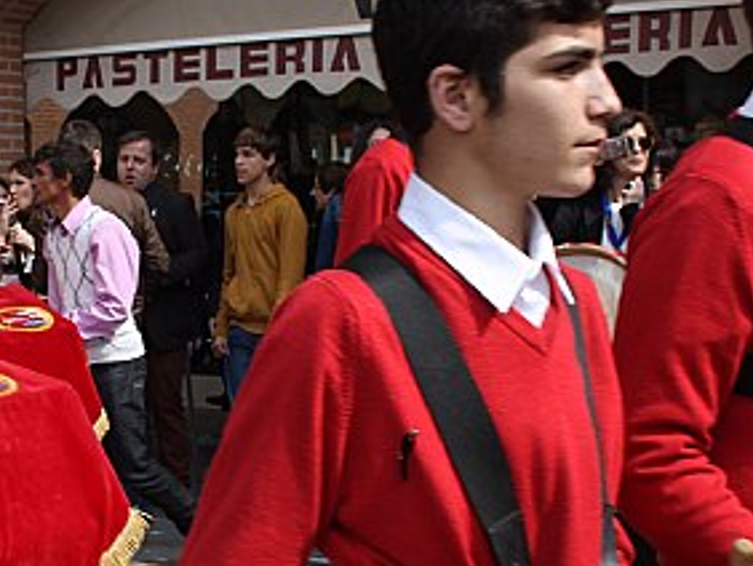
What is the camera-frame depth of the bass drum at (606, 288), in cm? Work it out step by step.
Edges: (555, 248), (614, 332)
Real size across the line of sight ≈ 31.6 cm
Apparent size = √((614 − 555)² + (332 − 248)²) = 103 px
Focal length ≈ 1490 px
Distance = focal length × real size / apparent size = 1490 × 31.6 / 103 = 457.1 cm
